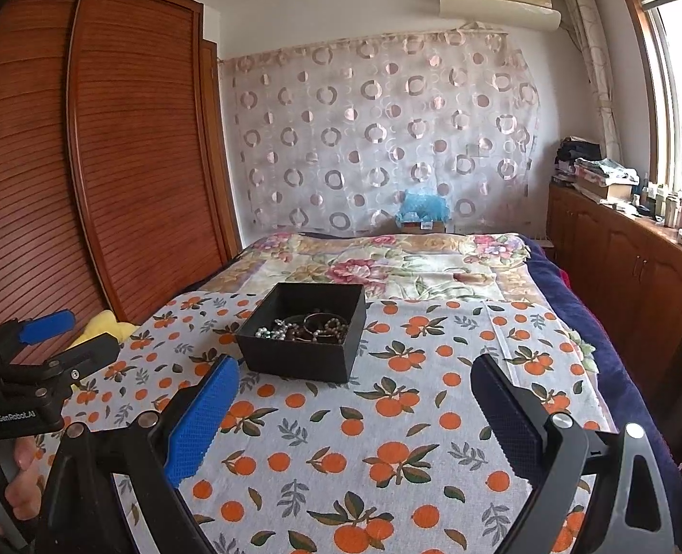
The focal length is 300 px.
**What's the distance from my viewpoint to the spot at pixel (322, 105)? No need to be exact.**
Roughly 6 feet

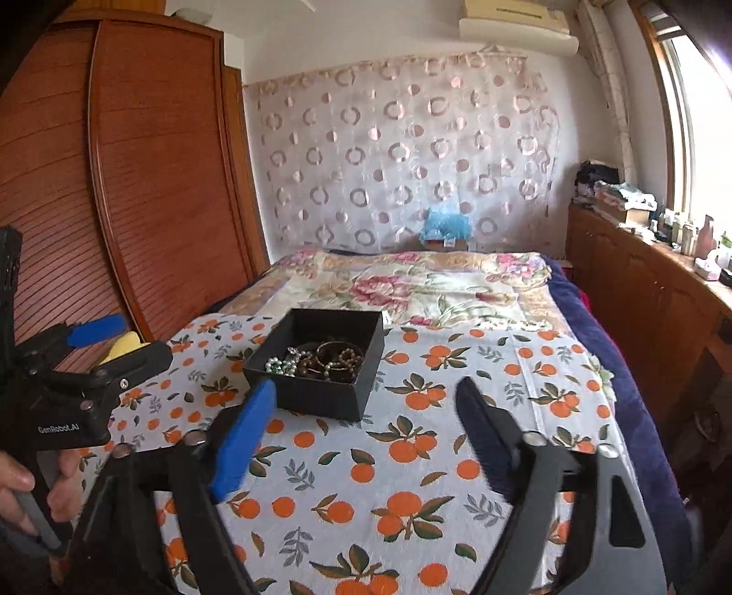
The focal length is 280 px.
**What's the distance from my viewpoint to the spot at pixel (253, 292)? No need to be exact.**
Roughly 4 feet

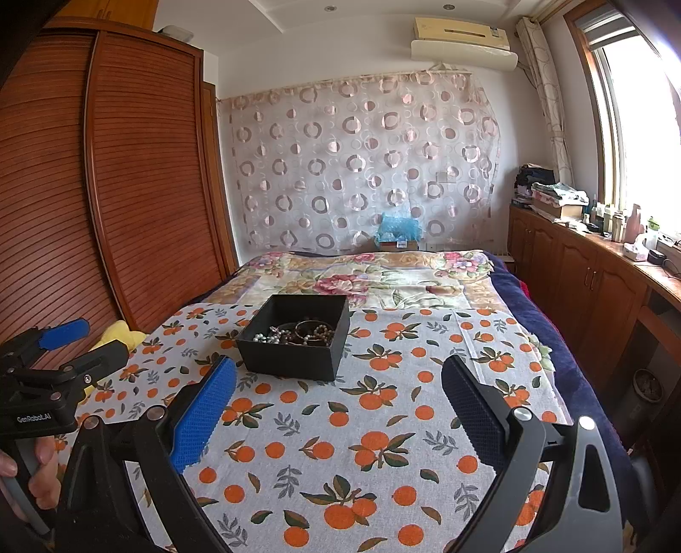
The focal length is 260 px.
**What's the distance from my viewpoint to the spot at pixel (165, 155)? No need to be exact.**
Roughly 3 feet

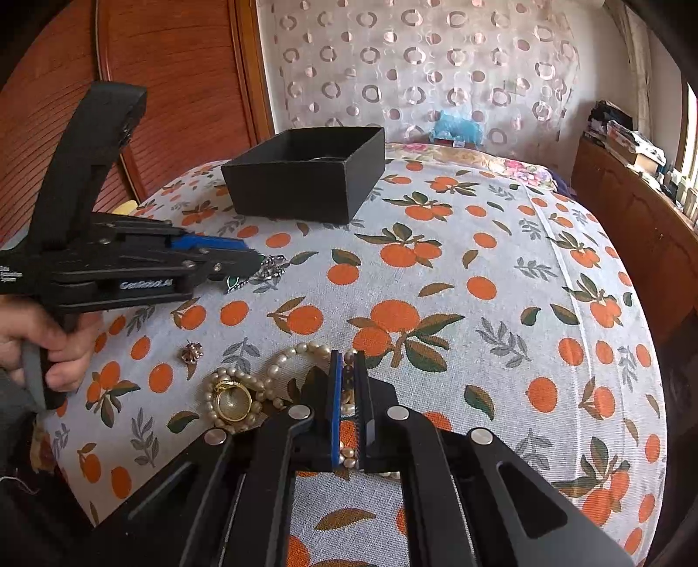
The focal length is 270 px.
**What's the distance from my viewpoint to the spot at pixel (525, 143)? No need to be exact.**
Roughly 5 feet

